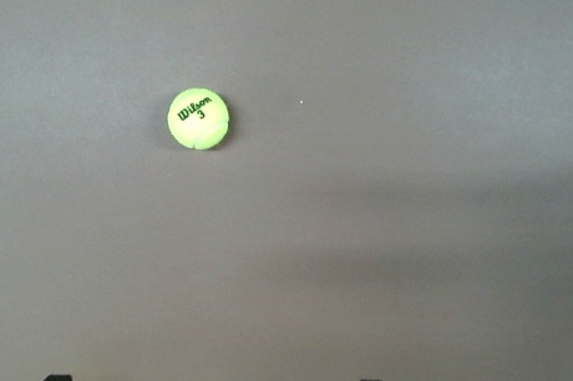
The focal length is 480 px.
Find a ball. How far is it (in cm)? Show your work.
Location: (197, 113)
Edges: (168, 118), (228, 118)
Span in pixels = 228 - 168 = 60 px
Actual span ≈ 6.6 cm
Depth = focal length × actual span / span in pixels = 480 × 6.6 / 60 = 52.8 cm
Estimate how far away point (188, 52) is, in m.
0.572
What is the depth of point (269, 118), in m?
0.586
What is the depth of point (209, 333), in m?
0.637
